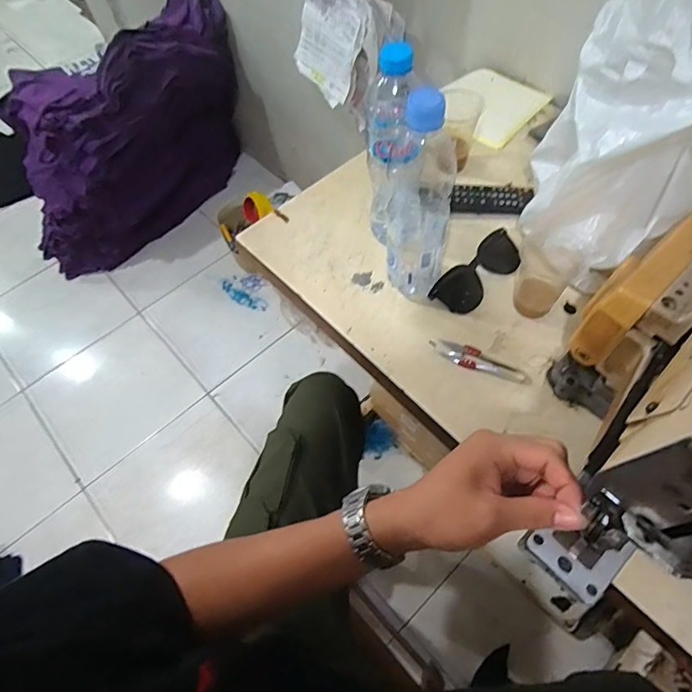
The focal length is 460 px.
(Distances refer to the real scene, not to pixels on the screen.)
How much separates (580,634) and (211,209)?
1.624m

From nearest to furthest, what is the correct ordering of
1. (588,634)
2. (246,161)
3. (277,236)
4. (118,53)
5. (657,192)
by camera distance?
(657,192), (277,236), (588,634), (118,53), (246,161)

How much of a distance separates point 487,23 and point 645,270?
0.613 meters

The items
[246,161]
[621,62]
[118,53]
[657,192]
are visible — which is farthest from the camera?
[246,161]

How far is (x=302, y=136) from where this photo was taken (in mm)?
1606

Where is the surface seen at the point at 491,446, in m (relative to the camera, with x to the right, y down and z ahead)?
(0.104, 0.072, 0.322)

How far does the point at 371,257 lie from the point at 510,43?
48.9cm

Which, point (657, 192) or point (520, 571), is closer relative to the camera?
point (657, 192)

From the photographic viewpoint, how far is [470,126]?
619mm

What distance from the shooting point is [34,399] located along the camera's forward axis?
1293mm

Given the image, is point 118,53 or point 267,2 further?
point 267,2

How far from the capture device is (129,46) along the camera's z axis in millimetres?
1242

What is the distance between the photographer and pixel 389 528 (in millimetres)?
329

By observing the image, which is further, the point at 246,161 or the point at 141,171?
the point at 246,161

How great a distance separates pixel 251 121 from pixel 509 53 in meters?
1.121

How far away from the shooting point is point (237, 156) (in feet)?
5.738

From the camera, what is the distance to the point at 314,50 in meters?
0.980

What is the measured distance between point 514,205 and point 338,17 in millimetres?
591

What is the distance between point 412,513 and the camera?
1.057 feet

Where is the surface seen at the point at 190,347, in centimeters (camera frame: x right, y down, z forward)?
(-46.6, 0.5, 138.7)

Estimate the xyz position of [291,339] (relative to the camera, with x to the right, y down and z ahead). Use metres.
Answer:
(-0.163, -0.017, 1.386)

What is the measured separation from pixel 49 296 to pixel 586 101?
1578mm

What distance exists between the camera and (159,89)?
4.202 feet
